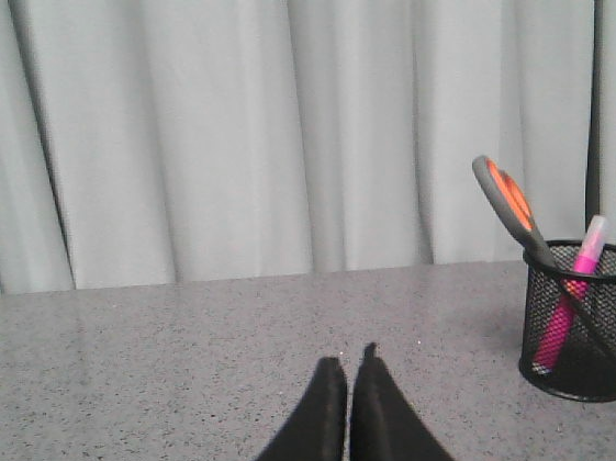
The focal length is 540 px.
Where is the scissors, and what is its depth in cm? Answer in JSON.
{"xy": [507, 200], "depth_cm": 38.9}
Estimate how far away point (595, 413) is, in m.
0.379
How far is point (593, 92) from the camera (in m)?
0.699
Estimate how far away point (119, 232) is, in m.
0.586
